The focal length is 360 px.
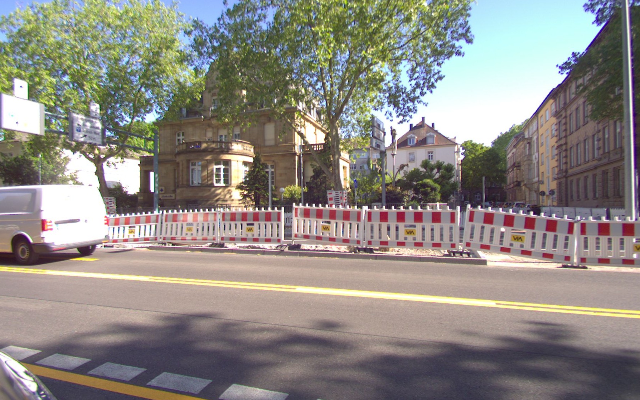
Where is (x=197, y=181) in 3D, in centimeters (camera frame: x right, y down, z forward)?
(-1148, -174, 3309)

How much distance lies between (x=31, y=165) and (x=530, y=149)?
2826 inches

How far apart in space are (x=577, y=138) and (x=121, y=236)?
43050 millimetres

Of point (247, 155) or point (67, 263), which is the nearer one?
point (67, 263)

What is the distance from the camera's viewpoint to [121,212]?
30.6 feet

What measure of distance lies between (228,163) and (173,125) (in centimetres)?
759

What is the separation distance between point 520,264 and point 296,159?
2803 centimetres

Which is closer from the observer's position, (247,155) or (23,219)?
(23,219)

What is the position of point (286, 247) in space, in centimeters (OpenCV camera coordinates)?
(-115, 161, 1224)

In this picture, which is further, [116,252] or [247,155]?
[247,155]

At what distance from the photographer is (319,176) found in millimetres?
28200

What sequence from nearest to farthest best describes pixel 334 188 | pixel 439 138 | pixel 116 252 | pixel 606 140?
pixel 116 252
pixel 334 188
pixel 606 140
pixel 439 138

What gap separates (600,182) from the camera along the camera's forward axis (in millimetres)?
30932

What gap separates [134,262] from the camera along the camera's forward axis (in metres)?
8.62

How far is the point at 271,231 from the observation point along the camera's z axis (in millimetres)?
23369

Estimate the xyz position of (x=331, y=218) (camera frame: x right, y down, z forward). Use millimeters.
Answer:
(293, 464, 9219)

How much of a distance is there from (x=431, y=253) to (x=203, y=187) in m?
25.8

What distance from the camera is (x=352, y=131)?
28.2 meters

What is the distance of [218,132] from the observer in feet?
123

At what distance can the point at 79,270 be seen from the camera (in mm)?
7851

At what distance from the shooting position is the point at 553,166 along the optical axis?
1859 inches

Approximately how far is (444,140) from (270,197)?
144ft

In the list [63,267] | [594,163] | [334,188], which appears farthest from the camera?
[594,163]
